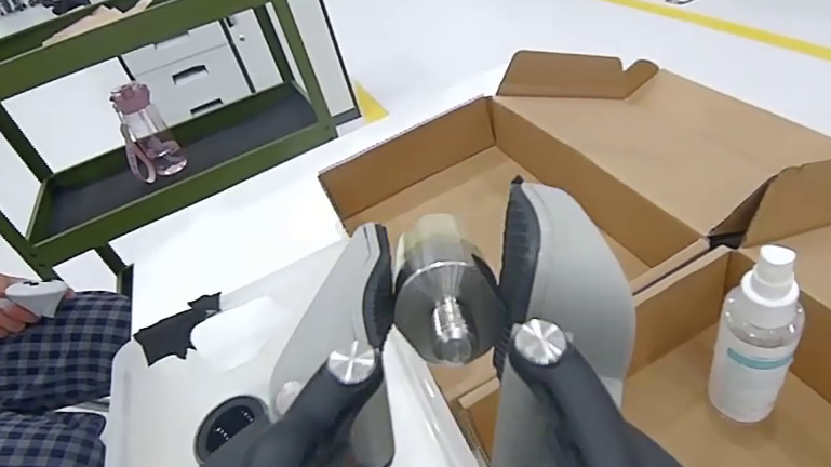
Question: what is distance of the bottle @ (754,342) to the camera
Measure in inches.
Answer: Maybe 10.3 inches.

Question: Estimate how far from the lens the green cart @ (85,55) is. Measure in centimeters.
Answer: I'd estimate 84.3 centimeters.

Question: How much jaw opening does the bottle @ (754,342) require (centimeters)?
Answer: Around 4.0 centimeters, I'd say.

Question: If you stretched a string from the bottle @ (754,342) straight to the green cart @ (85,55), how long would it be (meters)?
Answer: roughly 1.021 meters

